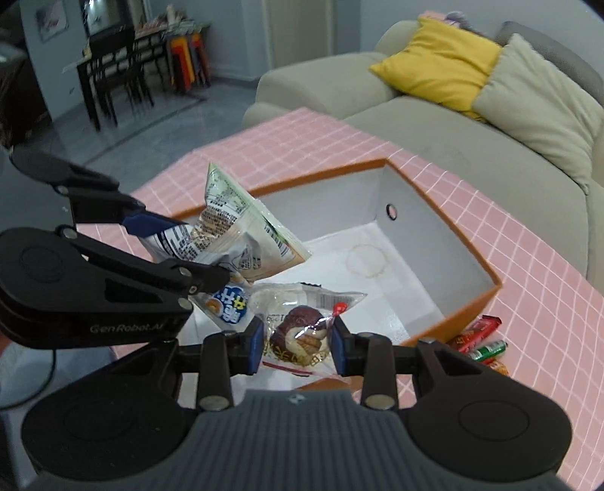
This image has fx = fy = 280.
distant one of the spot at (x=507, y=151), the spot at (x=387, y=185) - the spot at (x=507, y=151)
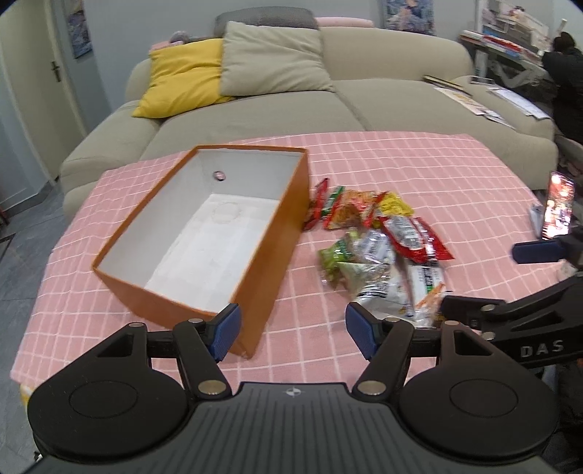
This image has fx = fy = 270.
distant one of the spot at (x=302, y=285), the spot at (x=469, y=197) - the spot at (x=469, y=197)
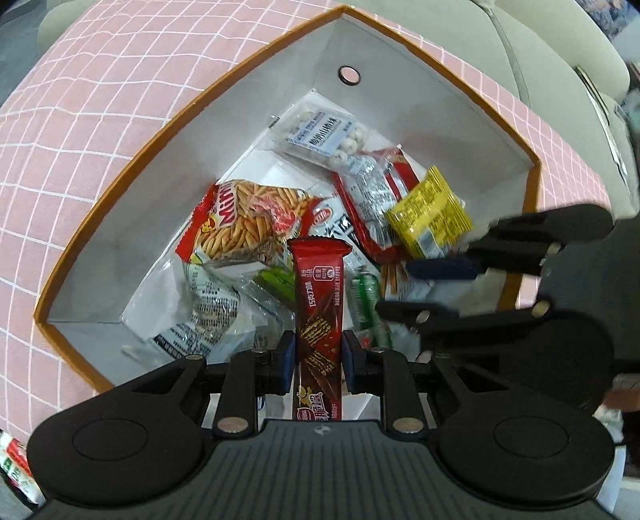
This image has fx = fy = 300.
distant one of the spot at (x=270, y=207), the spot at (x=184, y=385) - the spot at (x=270, y=207)
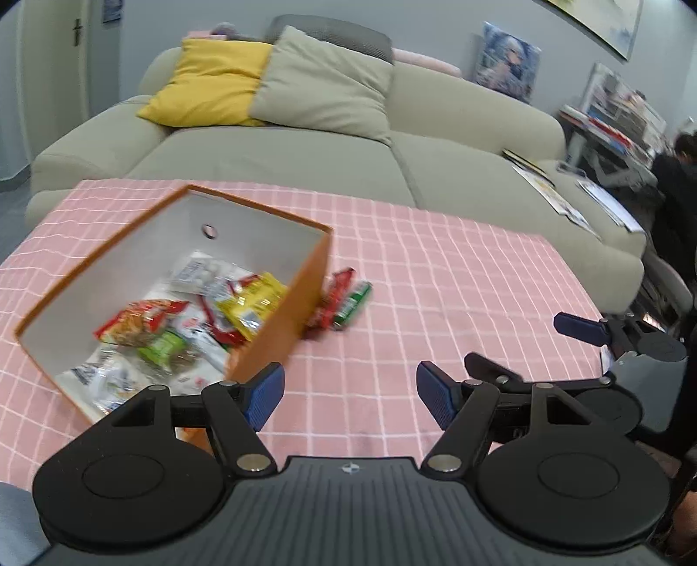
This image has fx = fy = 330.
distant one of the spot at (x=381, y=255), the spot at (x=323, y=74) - the spot at (x=323, y=74)
